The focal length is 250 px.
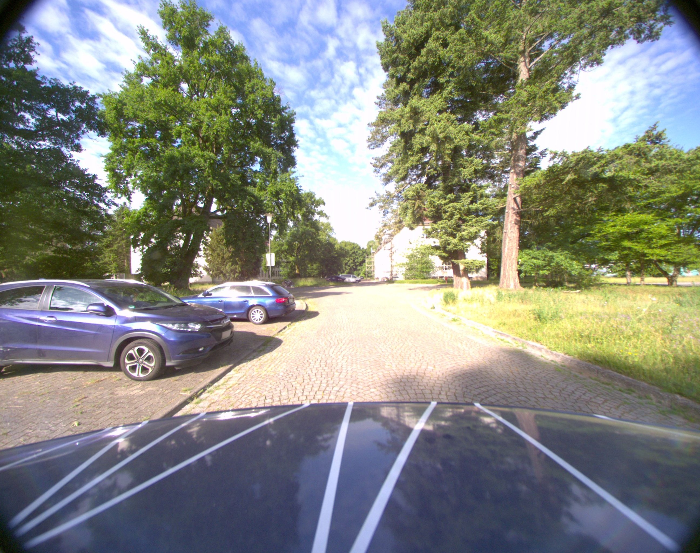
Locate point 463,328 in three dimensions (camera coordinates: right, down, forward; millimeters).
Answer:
(3725, 1629, 8146)

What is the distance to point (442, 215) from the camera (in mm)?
15434

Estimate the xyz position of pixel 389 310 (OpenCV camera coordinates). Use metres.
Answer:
(1.86, 1.52, 11.88)

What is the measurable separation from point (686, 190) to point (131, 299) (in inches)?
1204

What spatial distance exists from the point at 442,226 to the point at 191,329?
48.3 ft

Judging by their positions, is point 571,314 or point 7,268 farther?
point 7,268

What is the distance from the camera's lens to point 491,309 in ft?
29.9

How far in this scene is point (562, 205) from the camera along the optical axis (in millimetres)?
11958

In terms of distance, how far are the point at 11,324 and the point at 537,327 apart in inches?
410

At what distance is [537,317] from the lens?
6420 millimetres

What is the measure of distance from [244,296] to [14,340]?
20.7ft

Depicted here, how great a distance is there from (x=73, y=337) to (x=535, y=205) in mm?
17760

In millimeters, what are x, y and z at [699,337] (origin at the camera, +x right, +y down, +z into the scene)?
(6469, 1085, 4570)

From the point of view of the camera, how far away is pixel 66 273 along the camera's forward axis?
20953 mm

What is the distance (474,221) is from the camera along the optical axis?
48.7 feet

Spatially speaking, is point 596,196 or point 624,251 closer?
point 596,196

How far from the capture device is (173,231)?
21.3 metres

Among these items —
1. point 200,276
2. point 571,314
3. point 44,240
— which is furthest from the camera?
point 200,276

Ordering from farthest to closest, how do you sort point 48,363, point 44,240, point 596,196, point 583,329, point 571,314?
point 44,240 > point 596,196 > point 571,314 > point 583,329 > point 48,363

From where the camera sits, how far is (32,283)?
748 inches

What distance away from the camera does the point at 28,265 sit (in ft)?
63.2

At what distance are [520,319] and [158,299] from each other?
9.22 metres

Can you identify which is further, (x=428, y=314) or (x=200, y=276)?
(x=200, y=276)
